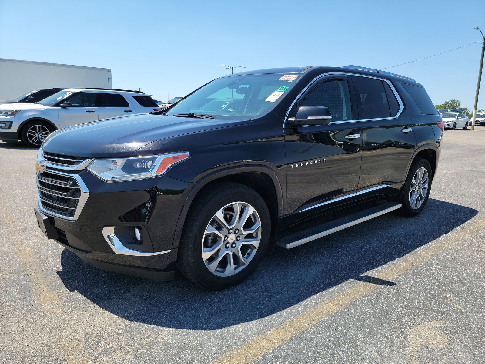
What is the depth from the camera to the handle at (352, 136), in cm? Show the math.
Opposite edges: (344, 137), (360, 135)
Real size parallel to the image plane: about 15.3 cm
Size in pixels = sqrt((360 - 344)^2 + (137 - 135)^2) = 16 px
Focal length: about 340 px
Depth = focal length * real size / size in pixels = 340 * 15.3 / 16 = 325.1 cm
